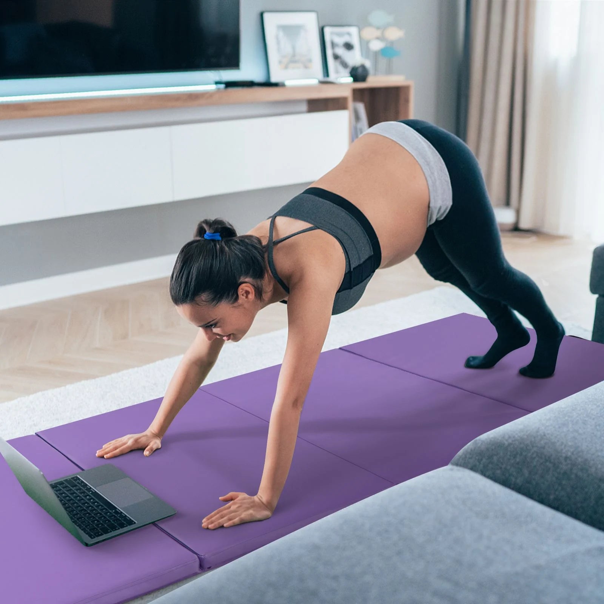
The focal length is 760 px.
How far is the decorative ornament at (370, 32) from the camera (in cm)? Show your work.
Edge pixels: (360, 33), (381, 33)
True size ≈ 11.7 cm
Size in pixels = 381 - 360 = 21 px
Distance = focal length · true size / size in pixels = 760 · 11.7 / 21 = 423.4 cm
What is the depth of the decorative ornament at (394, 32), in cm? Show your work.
Edge pixels: (382, 33), (404, 33)
True size ≈ 12.3 cm
Size in pixels = 404 - 382 = 22 px
Distance = focal length · true size / size in pixels = 760 · 12.3 / 22 = 424.9 cm
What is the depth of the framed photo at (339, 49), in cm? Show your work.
Edge pixels: (340, 25), (340, 78)
True size ≈ 29.5 cm
Size in pixels = 78 - 25 = 53 px
Distance = focal length · true size / size in pixels = 760 · 29.5 / 53 = 423.0 cm
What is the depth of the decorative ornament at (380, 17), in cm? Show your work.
Edge pixels: (367, 19), (393, 19)
True size ≈ 14.7 cm
Size in pixels = 393 - 367 = 26 px
Distance = focal length · true size / size in pixels = 760 · 14.7 / 26 = 429.7 cm
